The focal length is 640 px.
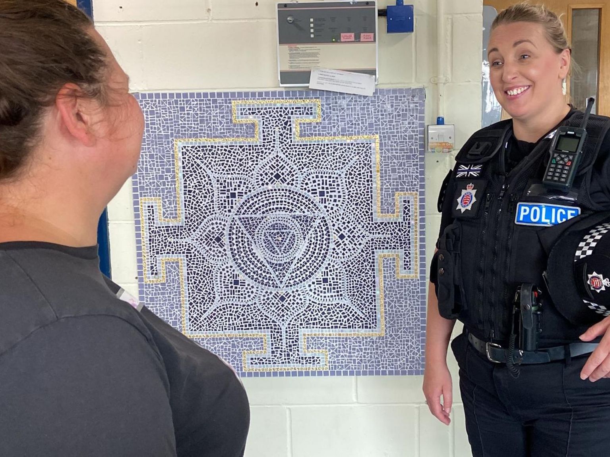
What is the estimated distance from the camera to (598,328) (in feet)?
3.83

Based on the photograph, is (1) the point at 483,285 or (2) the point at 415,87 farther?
(2) the point at 415,87

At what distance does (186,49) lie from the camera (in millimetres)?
2090

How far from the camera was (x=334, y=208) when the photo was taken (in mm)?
2097

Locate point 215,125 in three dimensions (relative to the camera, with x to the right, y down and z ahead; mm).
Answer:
(-291, -337, 2101)

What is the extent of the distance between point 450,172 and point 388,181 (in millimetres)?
462

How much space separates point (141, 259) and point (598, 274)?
1.49 m

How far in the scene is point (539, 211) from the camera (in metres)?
1.33

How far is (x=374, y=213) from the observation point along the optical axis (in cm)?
208

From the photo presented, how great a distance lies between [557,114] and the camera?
143 centimetres

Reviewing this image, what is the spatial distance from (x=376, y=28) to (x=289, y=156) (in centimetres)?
49

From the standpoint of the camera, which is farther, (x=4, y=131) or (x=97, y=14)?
(x=97, y=14)

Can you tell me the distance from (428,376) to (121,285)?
3.67ft

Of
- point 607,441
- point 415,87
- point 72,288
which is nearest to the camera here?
point 72,288

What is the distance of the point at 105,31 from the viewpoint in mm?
2099

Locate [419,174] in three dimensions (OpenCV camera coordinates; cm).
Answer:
(37, -17, 205)

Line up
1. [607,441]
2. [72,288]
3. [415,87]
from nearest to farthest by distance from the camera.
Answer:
[72,288], [607,441], [415,87]

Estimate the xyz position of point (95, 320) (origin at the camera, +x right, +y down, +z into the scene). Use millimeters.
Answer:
(-205, 90, 638)

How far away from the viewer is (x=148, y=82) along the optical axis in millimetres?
2114

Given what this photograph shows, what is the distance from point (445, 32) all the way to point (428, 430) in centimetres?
133

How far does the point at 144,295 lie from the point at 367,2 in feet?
3.99

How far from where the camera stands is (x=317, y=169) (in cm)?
209

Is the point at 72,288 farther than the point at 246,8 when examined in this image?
No
